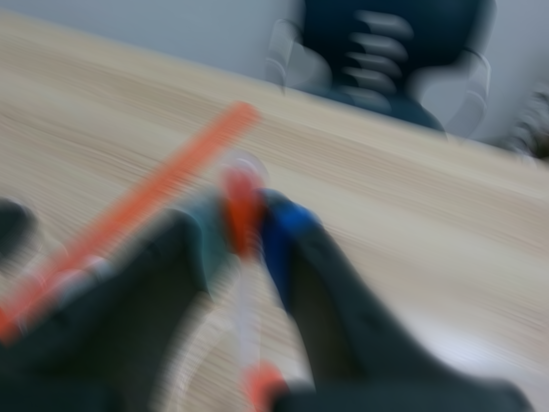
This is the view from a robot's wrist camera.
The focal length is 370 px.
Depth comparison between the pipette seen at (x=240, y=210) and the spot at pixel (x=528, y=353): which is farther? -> the spot at pixel (x=528, y=353)
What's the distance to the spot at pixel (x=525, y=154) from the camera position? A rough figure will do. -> 59in
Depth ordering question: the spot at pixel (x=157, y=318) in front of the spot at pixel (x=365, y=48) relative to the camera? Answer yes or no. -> yes
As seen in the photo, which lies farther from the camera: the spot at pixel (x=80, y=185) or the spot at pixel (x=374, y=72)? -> the spot at pixel (x=374, y=72)
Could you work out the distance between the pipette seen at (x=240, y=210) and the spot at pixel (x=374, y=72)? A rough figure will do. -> 40in
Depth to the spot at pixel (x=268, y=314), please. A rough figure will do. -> 9in
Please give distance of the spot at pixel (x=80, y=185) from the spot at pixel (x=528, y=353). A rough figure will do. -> 14in
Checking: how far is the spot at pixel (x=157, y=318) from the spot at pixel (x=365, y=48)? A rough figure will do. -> 41in
